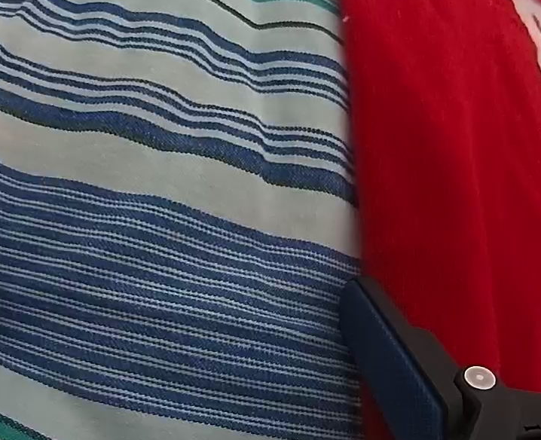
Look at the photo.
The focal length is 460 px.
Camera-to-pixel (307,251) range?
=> Approximately 119 millimeters.
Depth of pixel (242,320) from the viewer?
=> Its depth is about 106 millimeters.
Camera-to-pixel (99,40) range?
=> Depth: 121 millimeters.
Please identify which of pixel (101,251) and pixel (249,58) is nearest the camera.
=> That would be pixel (101,251).
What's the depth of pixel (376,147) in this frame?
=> It's roughly 134 millimeters from the lens.
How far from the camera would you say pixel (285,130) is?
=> 129 millimeters from the camera.
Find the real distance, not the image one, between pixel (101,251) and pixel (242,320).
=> 36 millimeters or so.
